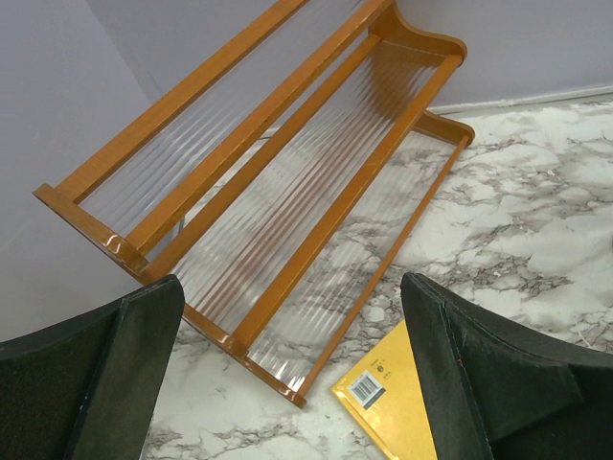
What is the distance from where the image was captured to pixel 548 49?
60.6cm

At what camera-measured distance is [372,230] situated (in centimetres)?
56.6

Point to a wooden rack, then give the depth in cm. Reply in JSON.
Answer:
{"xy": [287, 192], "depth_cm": 62.7}

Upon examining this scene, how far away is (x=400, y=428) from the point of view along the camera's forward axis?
40.8 centimetres

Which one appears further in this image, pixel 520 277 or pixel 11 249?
pixel 520 277

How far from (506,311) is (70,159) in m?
0.564

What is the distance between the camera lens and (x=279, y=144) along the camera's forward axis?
0.474m

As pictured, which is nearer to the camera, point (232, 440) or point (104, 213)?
point (104, 213)

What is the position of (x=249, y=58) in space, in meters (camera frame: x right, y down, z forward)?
(-0.058, -0.169, 0.359)

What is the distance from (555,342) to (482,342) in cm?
1.5

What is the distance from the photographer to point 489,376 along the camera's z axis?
0.079 m

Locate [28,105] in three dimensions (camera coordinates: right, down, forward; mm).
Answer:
(-295, -135, 389)

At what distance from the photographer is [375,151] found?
1.452 ft

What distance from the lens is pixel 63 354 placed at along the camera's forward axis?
0.077m

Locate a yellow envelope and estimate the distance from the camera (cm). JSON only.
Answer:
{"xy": [388, 412], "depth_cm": 41.9}

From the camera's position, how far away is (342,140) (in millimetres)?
671

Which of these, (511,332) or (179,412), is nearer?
(511,332)

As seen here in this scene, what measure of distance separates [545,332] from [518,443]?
0.462 metres

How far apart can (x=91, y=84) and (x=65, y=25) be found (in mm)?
70
